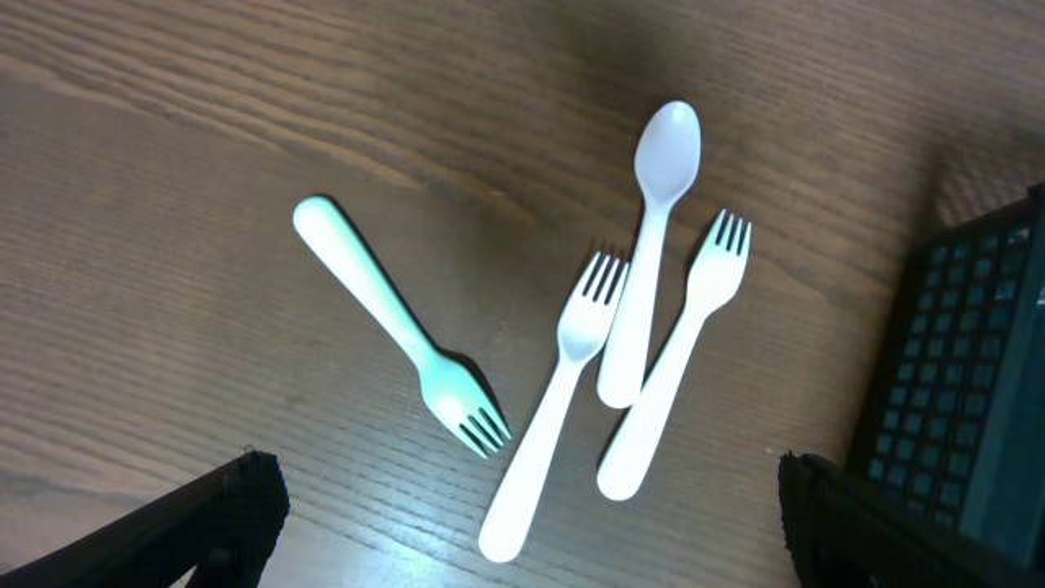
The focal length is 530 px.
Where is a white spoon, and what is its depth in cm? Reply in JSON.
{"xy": [670, 144], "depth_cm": 27.1}
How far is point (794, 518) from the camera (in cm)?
8.8
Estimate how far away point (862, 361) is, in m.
0.28
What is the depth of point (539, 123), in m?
0.28
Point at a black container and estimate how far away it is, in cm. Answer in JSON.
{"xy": [949, 443], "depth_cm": 21.3}
